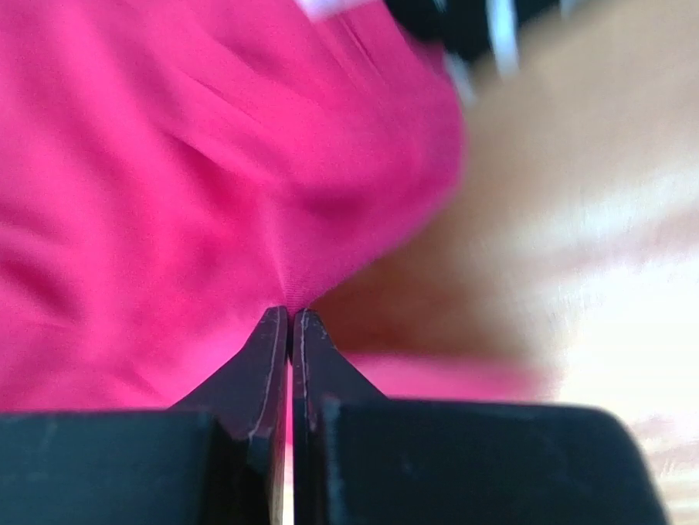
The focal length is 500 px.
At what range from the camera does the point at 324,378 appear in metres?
0.090

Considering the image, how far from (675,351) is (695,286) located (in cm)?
3.4

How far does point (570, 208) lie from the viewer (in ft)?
0.914

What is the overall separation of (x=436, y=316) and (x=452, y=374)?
0.114ft

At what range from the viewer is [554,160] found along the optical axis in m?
0.279

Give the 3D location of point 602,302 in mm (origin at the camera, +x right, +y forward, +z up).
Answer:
(131, 277, -21)

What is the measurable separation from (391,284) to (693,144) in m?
0.165

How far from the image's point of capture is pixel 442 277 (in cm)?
30.4

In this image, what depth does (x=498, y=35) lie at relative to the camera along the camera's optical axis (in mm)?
243

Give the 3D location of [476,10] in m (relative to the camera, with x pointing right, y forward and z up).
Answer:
(0.055, 0.224, 0.110)

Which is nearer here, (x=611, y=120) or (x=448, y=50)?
(x=448, y=50)

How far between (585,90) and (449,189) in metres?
0.083

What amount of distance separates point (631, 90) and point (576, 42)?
0.120 feet

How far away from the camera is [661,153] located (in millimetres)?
263

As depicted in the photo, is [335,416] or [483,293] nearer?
[335,416]

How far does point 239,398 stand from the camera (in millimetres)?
80

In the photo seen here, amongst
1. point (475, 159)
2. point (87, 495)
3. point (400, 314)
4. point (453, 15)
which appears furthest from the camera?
point (400, 314)

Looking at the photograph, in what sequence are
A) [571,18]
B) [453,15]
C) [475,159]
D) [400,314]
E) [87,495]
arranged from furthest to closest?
[400,314], [475,159], [571,18], [453,15], [87,495]

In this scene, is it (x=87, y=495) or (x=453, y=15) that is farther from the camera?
(x=453, y=15)

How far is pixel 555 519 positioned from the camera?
3.1 cm

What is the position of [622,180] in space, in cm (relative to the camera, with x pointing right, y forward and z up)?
(13.7, 27.0, 4.2)

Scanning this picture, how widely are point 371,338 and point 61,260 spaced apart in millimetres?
201

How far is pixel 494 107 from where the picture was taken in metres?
0.287
